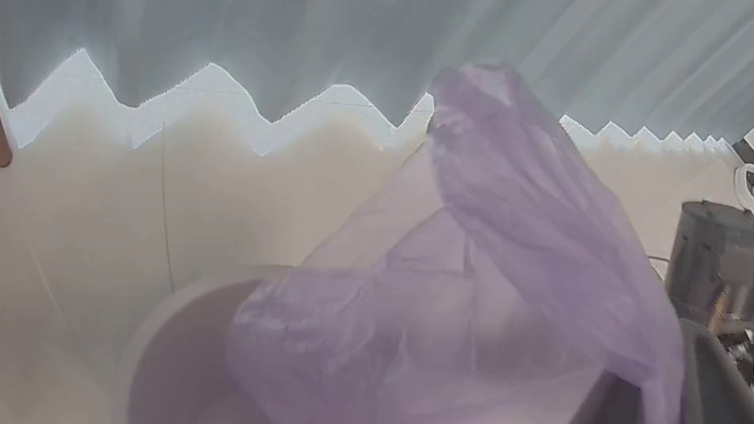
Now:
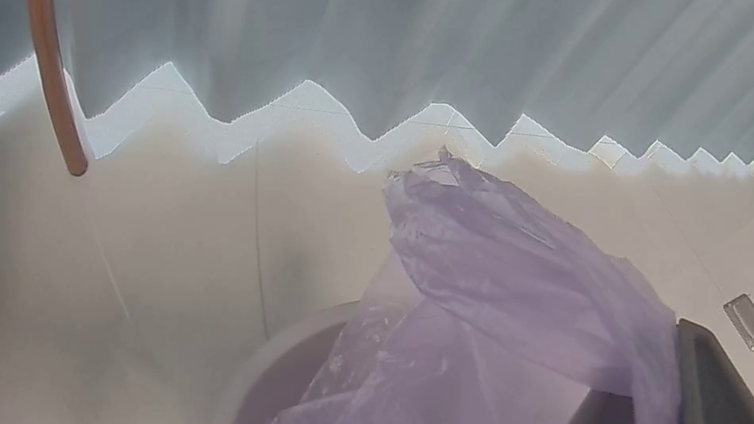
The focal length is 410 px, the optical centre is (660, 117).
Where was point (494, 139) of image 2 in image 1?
[396, 119]
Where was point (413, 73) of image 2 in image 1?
[309, 54]
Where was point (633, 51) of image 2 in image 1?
[533, 29]
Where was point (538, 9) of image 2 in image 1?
out of view
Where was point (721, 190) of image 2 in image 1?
[633, 166]
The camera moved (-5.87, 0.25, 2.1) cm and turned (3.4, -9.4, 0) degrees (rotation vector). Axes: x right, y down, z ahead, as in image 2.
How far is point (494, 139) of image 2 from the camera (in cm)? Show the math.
Match in image 1: (396, 119)
Lens distortion: too large to triangulate
Depth by eye ≈ 67.1 cm
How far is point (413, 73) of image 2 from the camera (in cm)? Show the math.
Match in image 1: (309, 54)
Lens distortion: too large to triangulate
Depth by eye ≈ 47.5 cm
